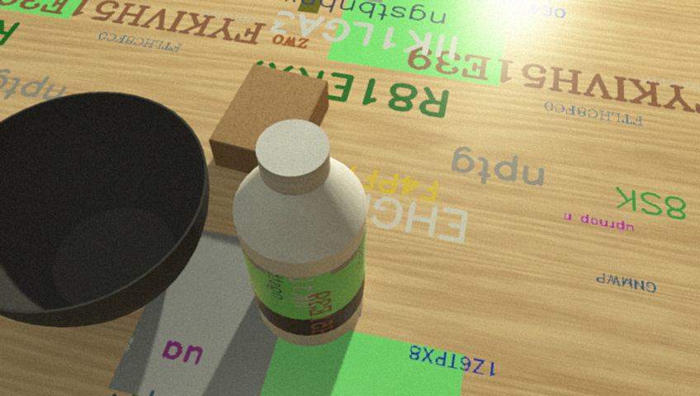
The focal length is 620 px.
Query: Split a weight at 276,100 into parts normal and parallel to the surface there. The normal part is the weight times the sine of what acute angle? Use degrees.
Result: roughly 90°
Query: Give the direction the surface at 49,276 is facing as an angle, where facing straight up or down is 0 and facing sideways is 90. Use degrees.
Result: roughly 50°
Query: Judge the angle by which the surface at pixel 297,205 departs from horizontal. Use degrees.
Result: roughly 57°
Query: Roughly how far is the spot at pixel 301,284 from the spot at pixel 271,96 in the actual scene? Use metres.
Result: roughly 0.174 meters
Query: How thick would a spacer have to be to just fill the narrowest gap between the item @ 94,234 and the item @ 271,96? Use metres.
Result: roughly 0.032 meters
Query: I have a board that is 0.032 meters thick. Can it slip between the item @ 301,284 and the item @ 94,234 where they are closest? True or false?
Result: false
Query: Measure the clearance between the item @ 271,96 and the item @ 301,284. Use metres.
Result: roughly 0.050 meters
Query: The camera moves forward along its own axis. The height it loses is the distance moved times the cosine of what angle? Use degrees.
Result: roughly 35°
